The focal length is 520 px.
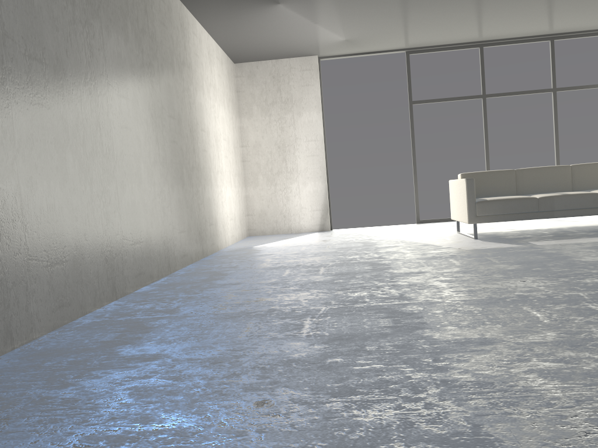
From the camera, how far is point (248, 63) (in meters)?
7.42

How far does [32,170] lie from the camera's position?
94.8 inches

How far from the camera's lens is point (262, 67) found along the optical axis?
7.40m

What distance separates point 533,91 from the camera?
726 cm

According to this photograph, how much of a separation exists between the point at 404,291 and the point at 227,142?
4.36 m

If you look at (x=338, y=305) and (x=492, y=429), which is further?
(x=338, y=305)

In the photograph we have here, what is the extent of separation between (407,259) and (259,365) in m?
2.42

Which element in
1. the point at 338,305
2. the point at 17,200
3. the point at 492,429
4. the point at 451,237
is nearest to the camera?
the point at 492,429

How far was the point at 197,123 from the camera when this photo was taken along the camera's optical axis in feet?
17.3

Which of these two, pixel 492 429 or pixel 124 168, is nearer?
pixel 492 429

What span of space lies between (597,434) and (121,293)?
9.07 ft

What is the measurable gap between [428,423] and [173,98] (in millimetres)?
3936

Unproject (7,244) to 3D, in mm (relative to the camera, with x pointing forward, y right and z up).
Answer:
(2192, -1232, -88)

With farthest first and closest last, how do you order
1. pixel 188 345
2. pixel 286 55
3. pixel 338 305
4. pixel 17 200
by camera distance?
1. pixel 286 55
2. pixel 338 305
3. pixel 17 200
4. pixel 188 345

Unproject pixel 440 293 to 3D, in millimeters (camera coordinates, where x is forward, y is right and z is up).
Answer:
(2665, 726, -356)

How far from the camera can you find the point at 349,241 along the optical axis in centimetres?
568

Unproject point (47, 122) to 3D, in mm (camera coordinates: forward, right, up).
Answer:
(2551, -1241, 502)

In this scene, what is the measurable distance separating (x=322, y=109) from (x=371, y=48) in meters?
1.07

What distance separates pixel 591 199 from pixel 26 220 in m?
4.70

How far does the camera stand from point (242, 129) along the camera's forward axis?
7.48 m

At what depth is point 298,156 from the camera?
24.4ft

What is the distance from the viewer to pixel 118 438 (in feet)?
4.16

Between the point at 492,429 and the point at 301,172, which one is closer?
the point at 492,429
